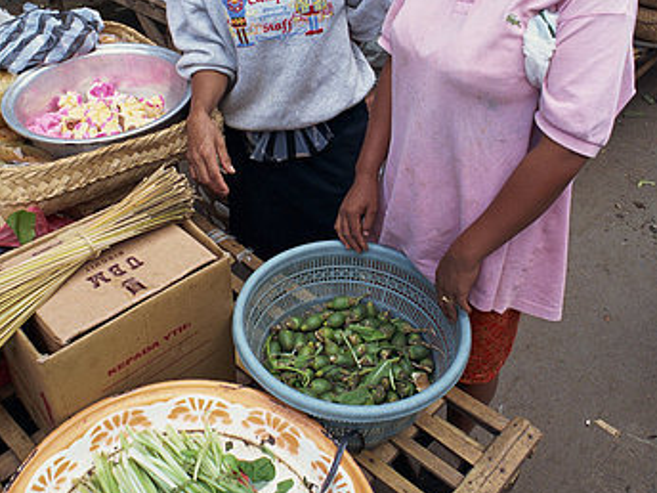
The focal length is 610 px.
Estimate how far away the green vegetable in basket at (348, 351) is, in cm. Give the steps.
Endpoints: (263, 352), (434, 353)
Physical size ≈ 38.9 cm
Size in the image = √((434 - 263)² + (353 - 352)²) = 171 px
Depth = focal length × physical size / size in the image = 610 × 38.9 / 171 = 138.8 cm
